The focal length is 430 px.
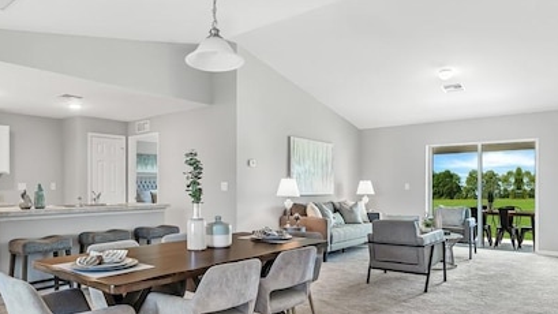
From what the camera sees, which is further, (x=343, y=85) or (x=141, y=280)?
(x=343, y=85)

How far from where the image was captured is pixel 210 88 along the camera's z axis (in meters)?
6.35

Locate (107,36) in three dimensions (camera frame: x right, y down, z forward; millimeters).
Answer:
(-1974, -1376, 4923)

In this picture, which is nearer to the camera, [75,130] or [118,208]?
[118,208]

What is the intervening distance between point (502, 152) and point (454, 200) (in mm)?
1160

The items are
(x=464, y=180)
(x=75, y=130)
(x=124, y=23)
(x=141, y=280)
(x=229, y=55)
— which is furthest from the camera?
(x=464, y=180)

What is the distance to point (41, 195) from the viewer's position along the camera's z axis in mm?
4379

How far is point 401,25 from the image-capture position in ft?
16.7

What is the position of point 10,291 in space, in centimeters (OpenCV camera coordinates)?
(-120, 60, 181)

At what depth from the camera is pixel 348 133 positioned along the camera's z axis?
8870mm

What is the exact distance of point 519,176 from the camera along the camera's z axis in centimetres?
776

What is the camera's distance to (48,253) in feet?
13.4

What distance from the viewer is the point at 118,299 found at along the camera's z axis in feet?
7.43

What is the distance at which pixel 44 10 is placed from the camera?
3754 mm

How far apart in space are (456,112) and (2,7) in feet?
22.8

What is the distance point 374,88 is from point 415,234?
3.10 metres

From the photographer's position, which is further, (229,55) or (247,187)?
(247,187)

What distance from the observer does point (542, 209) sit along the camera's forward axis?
7.38 m

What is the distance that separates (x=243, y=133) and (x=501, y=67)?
349 cm

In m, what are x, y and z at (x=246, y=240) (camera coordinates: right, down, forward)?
(-0.25, 0.64, 3.21)

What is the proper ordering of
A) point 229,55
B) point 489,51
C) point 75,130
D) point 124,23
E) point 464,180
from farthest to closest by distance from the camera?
1. point 464,180
2. point 75,130
3. point 489,51
4. point 124,23
5. point 229,55

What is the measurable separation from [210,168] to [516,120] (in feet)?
17.2

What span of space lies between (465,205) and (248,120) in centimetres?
459
